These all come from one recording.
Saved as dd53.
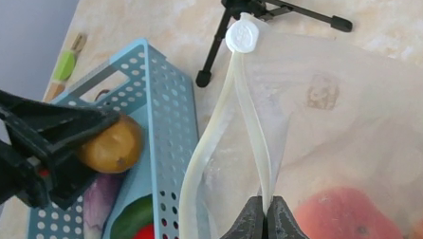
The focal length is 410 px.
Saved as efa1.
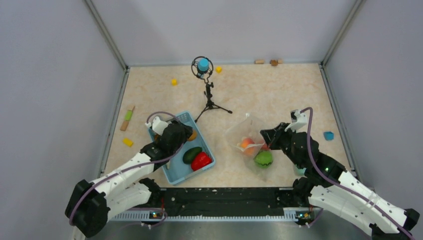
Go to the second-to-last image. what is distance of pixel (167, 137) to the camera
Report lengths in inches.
17.1
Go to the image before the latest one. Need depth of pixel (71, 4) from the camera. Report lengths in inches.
35.4
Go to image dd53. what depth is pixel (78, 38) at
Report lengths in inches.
30.5
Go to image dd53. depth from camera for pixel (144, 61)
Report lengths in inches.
20.1
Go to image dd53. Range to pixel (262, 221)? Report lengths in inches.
4.5
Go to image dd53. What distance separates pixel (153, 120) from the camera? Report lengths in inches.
17.0
